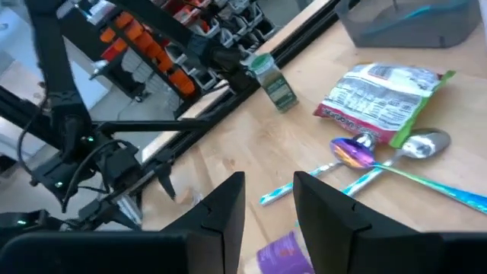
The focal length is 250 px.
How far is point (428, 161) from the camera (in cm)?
27.0
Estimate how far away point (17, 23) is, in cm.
378.9
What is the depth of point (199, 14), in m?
1.966
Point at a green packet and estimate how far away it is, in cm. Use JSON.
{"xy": [376, 101], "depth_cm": 32.6}
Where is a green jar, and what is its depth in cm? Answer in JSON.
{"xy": [266, 71], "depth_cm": 41.9}
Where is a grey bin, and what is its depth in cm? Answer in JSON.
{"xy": [394, 26], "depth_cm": 37.3}
